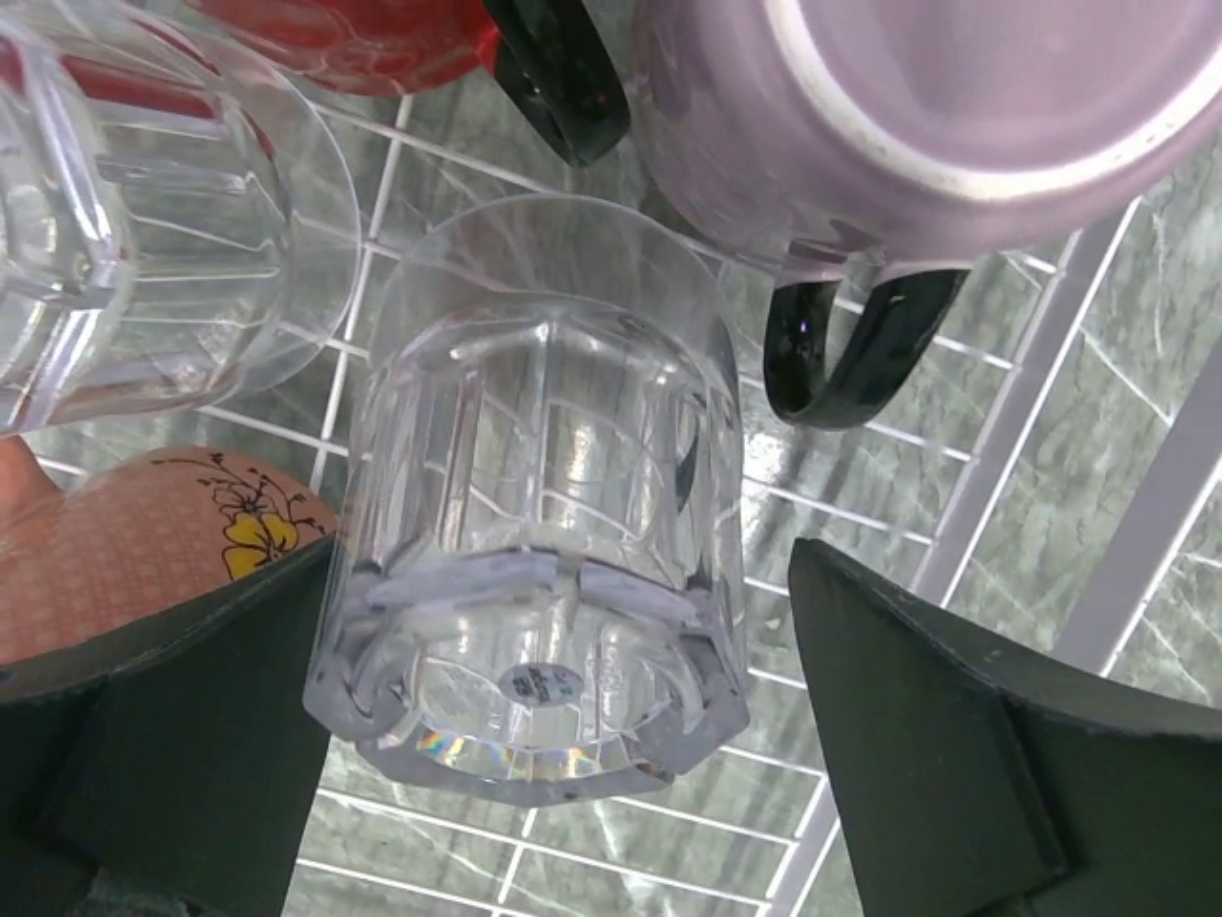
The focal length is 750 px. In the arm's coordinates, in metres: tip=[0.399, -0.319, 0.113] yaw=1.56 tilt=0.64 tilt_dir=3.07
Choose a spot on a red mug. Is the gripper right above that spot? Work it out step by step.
Red mug: pixel (354, 46)
Where the gripper would land: (578, 552)
Gap right in the picture ≈ -0.042 m
Gap up in the picture ≈ 0.096 m
Picture right, in the arm's axes = (cos(yaw), sin(yaw)) = (cos(1.56), sin(1.56)) = (0.011, 1.000)
Picture up, in the arm's axes = (-sin(yaw), cos(yaw)) = (-1.000, 0.011)
Move = gap right × picture right + gap up × picture up = -0.042 × (0.011, 1.000) + 0.096 × (-1.000, 0.011) = (-0.096, -0.041) m
Target = tip + move = (0.399, -0.319) + (-0.096, -0.041) = (0.303, -0.360) m
Distance to move = √((-0.096)² + (-0.041)²) = 0.104 m
Lined up (within 0.02 m)? 0.104 ≥ 0.02, so no
